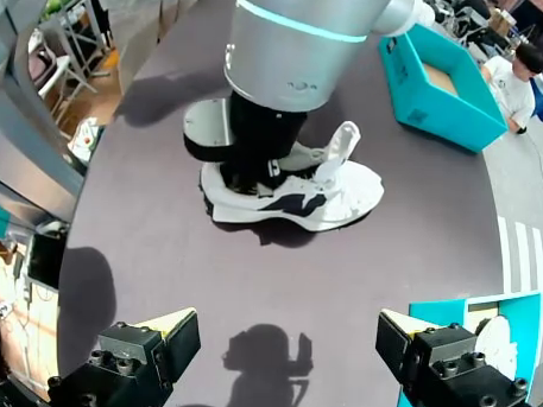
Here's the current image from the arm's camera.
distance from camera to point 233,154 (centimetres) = 24.7
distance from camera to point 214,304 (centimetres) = 34.9
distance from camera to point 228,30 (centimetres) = 59.5
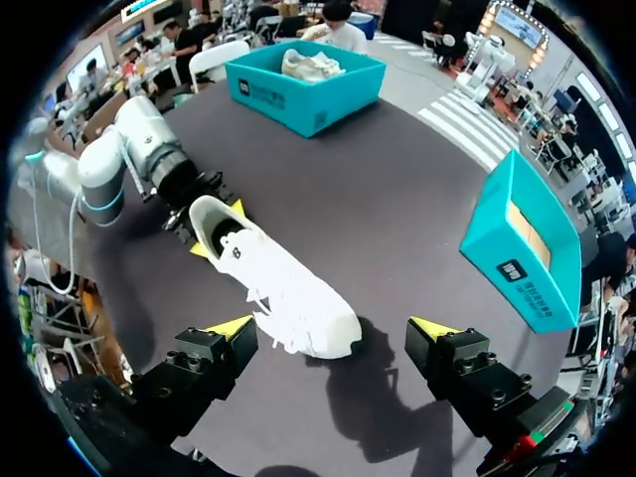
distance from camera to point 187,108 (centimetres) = 48.8
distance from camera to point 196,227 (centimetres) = 23.9
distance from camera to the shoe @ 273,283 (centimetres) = 22.9
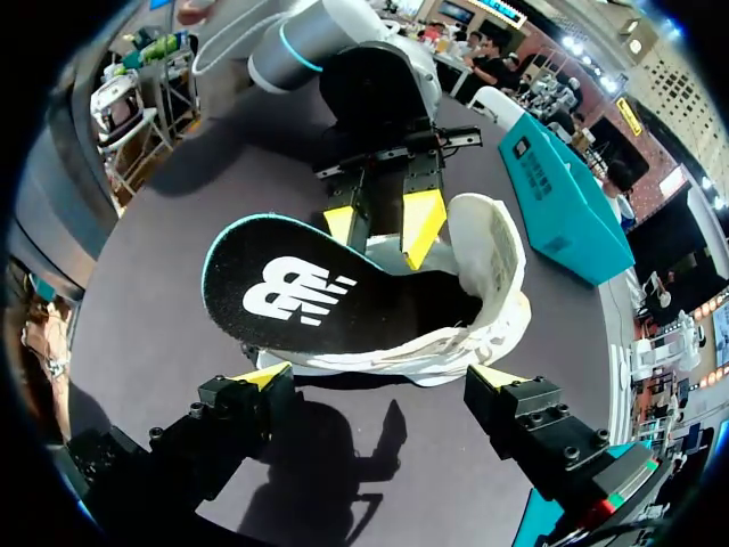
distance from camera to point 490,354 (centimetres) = 19.9
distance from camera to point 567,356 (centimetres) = 30.5
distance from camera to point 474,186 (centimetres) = 39.3
